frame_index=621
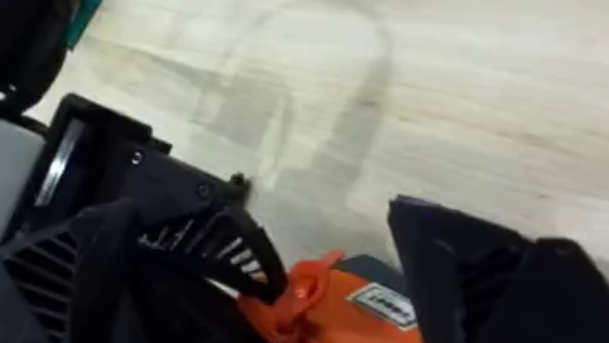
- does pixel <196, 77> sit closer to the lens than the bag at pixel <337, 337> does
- No
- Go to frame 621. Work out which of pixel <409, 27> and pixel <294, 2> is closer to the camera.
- Pixel <409, 27> is nearer the lens.
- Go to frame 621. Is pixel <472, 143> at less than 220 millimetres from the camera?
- No
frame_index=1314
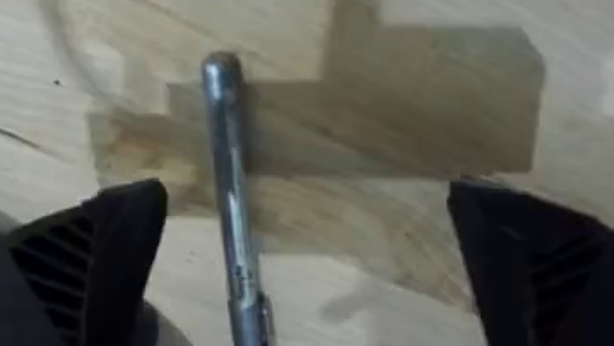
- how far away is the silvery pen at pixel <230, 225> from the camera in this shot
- I'd say 221 millimetres.
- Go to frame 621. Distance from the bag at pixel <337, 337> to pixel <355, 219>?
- They're about 125 millimetres apart.
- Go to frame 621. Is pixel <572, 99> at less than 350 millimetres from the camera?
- Yes
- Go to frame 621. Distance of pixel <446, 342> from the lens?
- The depth is 130 millimetres.
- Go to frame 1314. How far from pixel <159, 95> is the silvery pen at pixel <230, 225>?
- Approximately 51 millimetres.
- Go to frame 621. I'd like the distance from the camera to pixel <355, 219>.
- The camera is 331 millimetres from pixel <355, 219>.
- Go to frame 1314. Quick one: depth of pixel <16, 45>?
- It's 197 millimetres away.
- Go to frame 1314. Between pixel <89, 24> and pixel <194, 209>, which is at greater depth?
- Pixel <194, 209> is farther.
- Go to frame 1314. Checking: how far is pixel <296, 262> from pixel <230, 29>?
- Roughly 92 millimetres.
